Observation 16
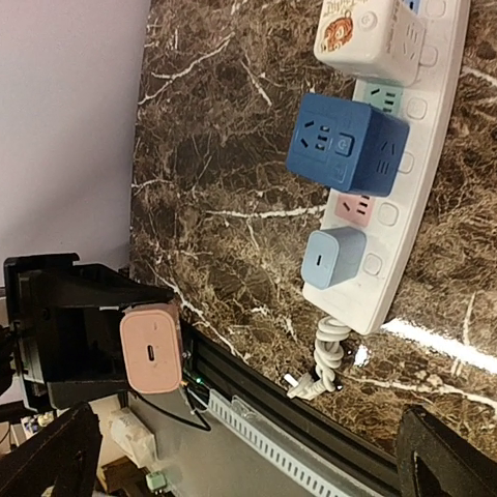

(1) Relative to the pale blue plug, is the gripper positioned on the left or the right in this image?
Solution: left
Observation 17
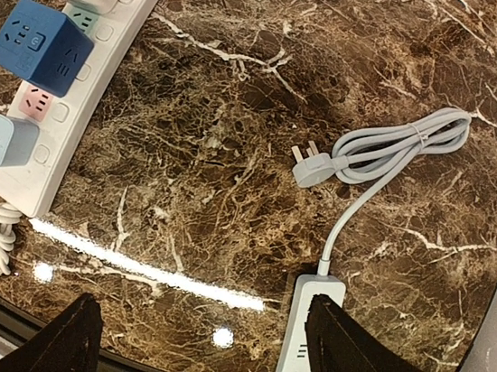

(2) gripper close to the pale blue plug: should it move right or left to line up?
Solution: left
